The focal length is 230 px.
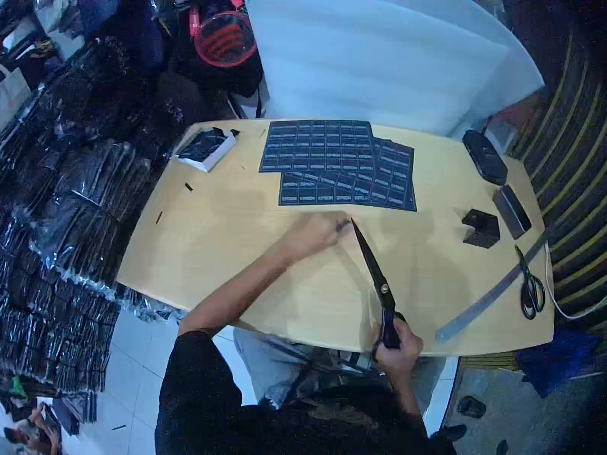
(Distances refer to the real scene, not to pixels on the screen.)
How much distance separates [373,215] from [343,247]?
9.5 centimetres

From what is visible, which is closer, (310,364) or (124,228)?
(124,228)

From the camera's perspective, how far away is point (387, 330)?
0.326 metres

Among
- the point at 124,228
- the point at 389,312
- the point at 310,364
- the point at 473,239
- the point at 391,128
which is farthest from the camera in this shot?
the point at 391,128

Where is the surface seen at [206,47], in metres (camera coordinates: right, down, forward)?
(-0.304, -0.618, 0.561)

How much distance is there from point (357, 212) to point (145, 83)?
96.4 cm

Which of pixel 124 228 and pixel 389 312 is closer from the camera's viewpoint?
pixel 389 312

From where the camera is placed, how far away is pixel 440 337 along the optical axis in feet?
1.135

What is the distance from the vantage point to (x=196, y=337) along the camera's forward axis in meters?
0.292

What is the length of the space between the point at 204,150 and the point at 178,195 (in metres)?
0.142

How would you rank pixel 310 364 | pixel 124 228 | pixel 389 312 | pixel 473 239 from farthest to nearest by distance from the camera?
pixel 310 364
pixel 124 228
pixel 473 239
pixel 389 312

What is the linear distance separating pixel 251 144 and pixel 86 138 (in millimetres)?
659

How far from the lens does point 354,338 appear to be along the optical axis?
14.47 inches

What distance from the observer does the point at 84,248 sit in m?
0.363

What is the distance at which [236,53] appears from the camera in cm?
60.4

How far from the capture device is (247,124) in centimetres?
67.0

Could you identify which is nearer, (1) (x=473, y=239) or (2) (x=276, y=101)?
(1) (x=473, y=239)

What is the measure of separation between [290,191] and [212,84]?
73.9cm

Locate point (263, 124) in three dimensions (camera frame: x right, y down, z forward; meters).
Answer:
(-0.116, -0.319, 0.663)

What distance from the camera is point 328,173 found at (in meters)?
0.535

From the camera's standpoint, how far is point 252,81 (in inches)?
33.36

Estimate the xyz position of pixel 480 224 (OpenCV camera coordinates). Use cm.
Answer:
(40.3, -0.8, 41.4)

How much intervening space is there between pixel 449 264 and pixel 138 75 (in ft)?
3.999
